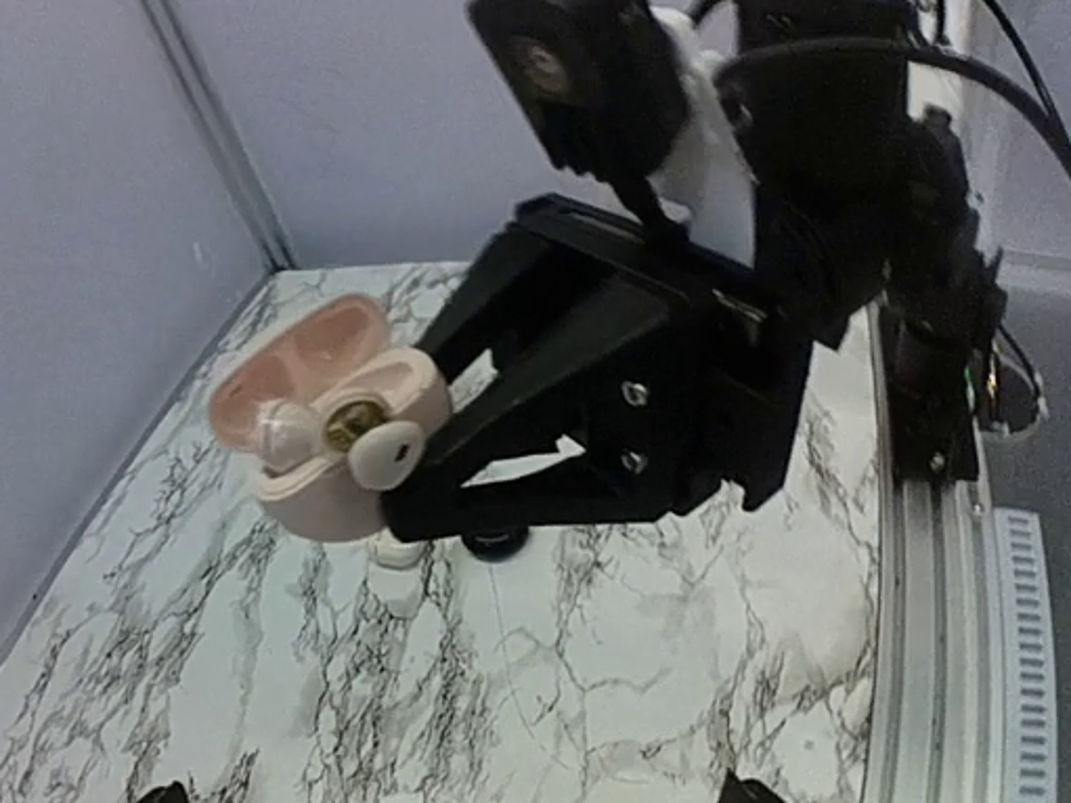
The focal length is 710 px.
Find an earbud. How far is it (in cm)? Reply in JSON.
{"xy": [386, 453], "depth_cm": 15.0}
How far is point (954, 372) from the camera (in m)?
0.419
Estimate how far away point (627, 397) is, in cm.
16.6
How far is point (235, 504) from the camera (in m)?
0.620
